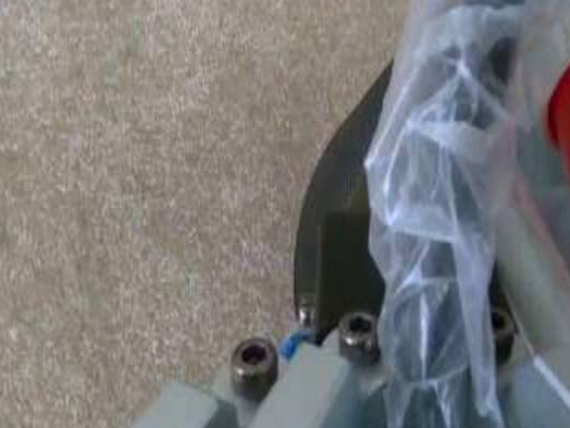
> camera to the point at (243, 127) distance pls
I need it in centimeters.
Approx. 41.7 cm.
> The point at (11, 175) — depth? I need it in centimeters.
Approx. 39.1 cm.
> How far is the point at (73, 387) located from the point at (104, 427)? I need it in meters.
Approx. 0.029 m.
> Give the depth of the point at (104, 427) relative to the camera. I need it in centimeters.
Approx. 37.1 cm.
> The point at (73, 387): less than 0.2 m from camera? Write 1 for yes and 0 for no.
0
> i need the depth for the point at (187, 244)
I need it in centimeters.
Approx. 39.7 cm.
